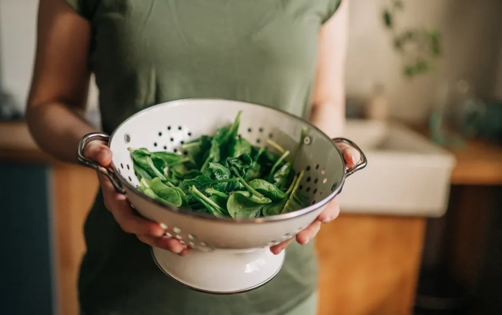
Relative to the camera, the colander foot seen at <219, 269> sits at a depth of 68.0 centimetres.
In camera coordinates, the white sink seen at <397, 172> has a depth of 132.9 centimetres.
Comparing how far the pile of spinach leaves seen at <222, 176> and the metal rim seen at <234, 220> are from the camera, the nearer is the metal rim.
The distance of the metal rim seen at <234, 220> from the white sink seen at <397, 172> is about 83.3 centimetres.
In camera coordinates, the point at <133, 174> has a depth of 69.6 centimetres.
